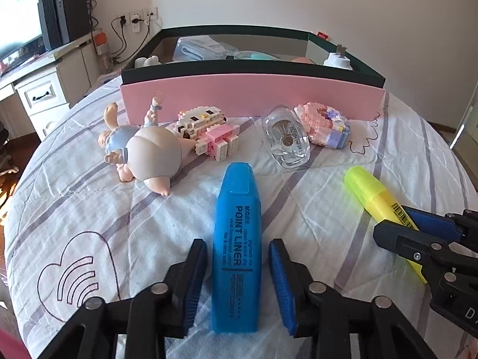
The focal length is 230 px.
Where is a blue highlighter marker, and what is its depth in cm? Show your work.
Position in the image: (237, 258)
Endpoints: (212, 247), (261, 248)
Apparent size = √((261 - 212)² + (248 - 247)²) = 49 px
Actual size ≈ 2.4 cm
Depth = focal length · actual size / apparent size = 230 · 2.4 / 49 = 11.3 cm
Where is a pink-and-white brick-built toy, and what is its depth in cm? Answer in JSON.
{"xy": [201, 129], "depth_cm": 16.1}
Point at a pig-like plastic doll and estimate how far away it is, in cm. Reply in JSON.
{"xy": [146, 152], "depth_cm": 13.0}
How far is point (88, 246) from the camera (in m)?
0.11
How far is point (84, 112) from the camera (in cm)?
21.5
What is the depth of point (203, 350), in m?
0.08
